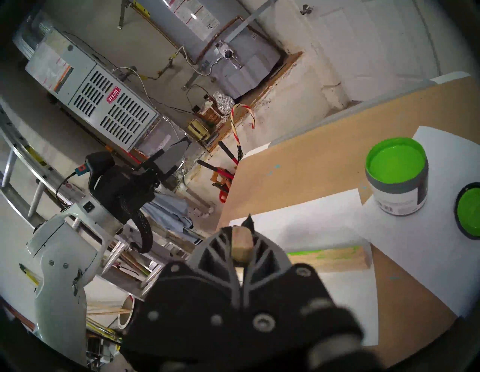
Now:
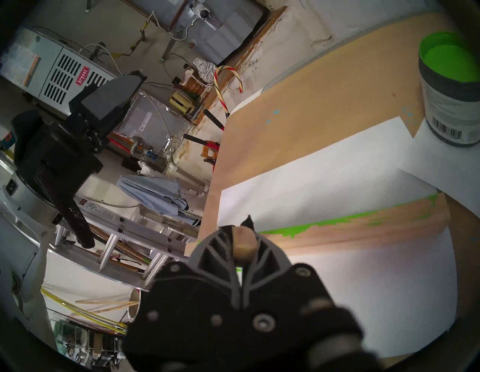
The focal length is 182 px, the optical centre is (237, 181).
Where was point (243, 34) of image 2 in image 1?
[260, 76]
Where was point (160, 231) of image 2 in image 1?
[163, 245]
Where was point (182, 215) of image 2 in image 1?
[186, 233]
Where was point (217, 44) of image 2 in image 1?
[236, 83]
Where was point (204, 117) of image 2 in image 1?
[217, 146]
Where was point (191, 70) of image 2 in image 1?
[211, 102]
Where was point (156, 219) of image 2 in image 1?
[160, 233]
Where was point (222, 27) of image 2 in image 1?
[243, 68]
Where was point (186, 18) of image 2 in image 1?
[211, 55]
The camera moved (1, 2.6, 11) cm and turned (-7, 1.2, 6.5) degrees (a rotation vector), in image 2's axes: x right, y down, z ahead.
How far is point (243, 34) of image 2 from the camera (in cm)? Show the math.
Match in image 1: (260, 76)
Lens distortion: too large to triangulate
Depth ≈ 117.6 cm
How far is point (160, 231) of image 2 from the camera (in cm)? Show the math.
Match in image 1: (163, 245)
Lens distortion: small
Without the rotation = (163, 245) rotated by (7, -1.2, -6.5) degrees = (168, 229)
Shift in x = 168 - 160 = 8 px, too small to triangulate
Depth ≈ 136.0 cm
